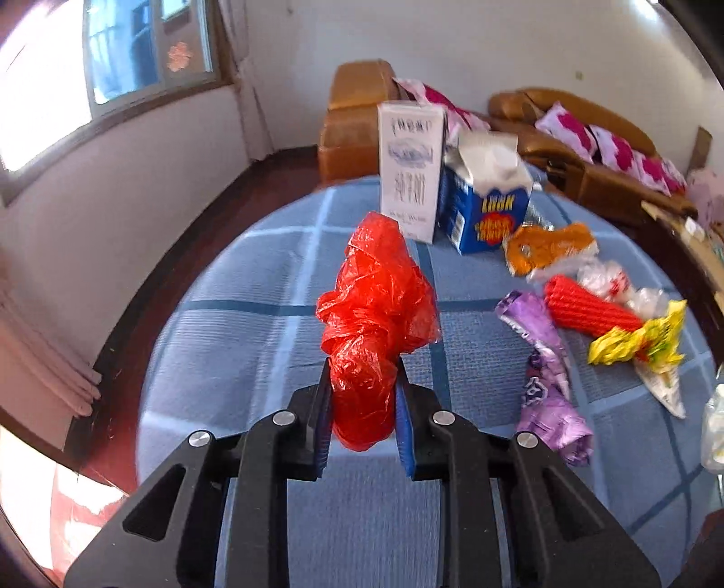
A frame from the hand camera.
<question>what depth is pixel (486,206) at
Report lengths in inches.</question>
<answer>8.7</answer>
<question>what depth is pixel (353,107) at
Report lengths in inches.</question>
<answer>36.6</answer>
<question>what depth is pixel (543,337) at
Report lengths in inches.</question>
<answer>5.8</answer>
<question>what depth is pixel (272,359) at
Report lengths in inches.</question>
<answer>7.1</answer>
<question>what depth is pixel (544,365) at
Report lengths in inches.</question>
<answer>5.5</answer>
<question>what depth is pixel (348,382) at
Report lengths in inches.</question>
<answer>3.9</answer>
